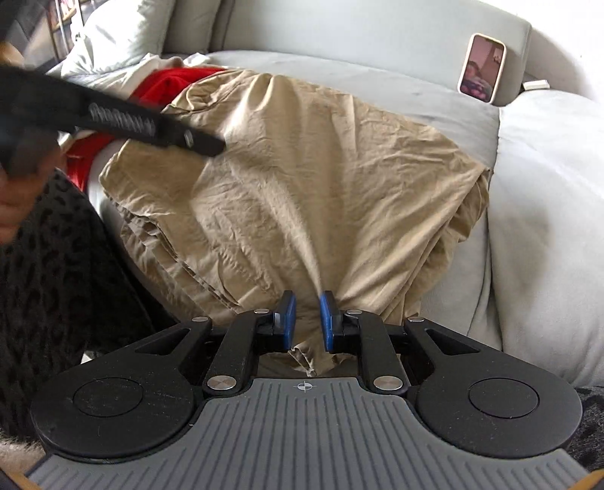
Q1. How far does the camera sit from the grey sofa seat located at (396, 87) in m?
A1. 0.451 meters

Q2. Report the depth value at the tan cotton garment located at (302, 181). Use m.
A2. 0.162 meters

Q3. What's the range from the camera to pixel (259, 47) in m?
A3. 0.690 meters

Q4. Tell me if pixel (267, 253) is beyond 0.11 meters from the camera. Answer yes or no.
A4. yes

